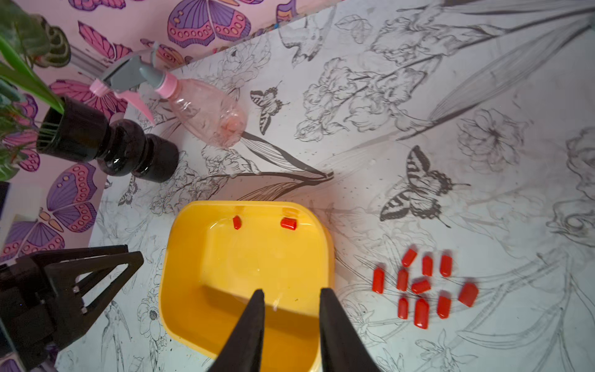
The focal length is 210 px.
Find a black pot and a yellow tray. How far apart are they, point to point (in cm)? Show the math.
Black pot: at (79, 136), depth ≈ 31.6 cm
Yellow tray: at (222, 261), depth ≈ 33.7 cm
Difference in the image plane ≈ 27.9 cm
Depth difference = 33.7 - 31.6 = 2.1 cm
Total distance = √(difference in the image plane² + depth difference²) = √(27.9² + 2.1²) = 28.0 cm
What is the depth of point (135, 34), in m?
0.50
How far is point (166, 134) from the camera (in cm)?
50.1
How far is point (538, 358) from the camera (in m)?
0.17
